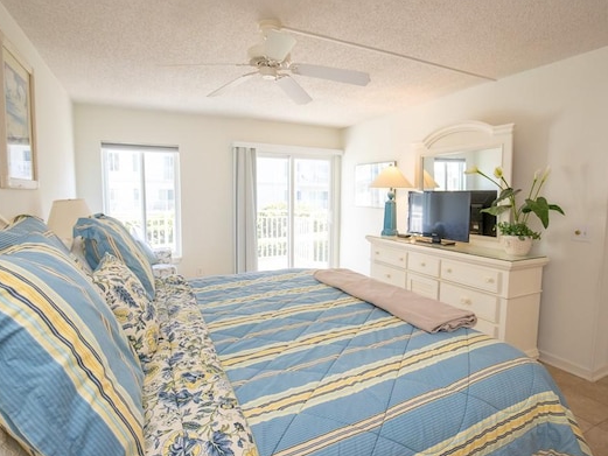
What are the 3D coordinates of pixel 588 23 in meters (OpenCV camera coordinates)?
(1.72, -1.23, 2.02)

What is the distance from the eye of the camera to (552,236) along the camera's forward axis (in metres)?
2.71

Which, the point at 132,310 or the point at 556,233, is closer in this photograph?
the point at 132,310

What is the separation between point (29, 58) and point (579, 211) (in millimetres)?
4046

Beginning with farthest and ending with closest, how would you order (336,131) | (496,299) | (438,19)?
(336,131) > (496,299) > (438,19)

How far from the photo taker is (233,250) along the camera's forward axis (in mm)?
4684

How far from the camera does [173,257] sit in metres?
4.42

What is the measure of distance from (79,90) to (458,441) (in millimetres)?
4091

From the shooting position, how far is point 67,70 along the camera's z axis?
9.32ft

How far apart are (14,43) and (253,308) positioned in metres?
2.07

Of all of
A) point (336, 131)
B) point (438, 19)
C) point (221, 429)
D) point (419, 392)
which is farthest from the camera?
point (336, 131)

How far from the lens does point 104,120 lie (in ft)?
13.1

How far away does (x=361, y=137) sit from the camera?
486 cm

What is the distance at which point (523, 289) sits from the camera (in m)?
2.58

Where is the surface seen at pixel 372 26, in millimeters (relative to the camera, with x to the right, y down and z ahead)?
(418, -1225, 2049)

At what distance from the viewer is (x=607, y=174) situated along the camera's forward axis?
7.78 ft

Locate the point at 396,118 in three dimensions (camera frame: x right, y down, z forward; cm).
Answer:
(114, -136, 420)

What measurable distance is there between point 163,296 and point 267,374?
1047 mm

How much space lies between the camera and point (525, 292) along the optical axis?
260 cm

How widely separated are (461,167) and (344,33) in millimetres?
1799

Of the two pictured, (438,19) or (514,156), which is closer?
(438,19)

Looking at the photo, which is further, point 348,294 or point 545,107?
point 545,107

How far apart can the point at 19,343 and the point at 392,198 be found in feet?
12.1
